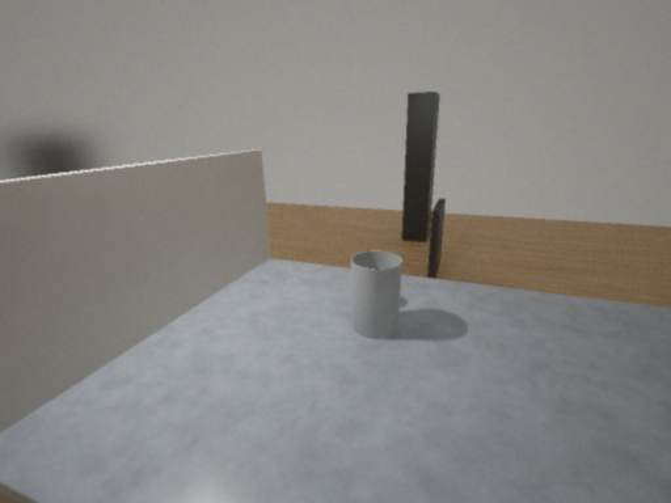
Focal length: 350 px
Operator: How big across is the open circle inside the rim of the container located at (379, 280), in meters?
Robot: Approx. 0.125m.
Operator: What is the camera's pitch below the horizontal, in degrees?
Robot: Approx. 20°.
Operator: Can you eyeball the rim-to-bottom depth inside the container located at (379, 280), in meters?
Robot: Approx. 0.193m.
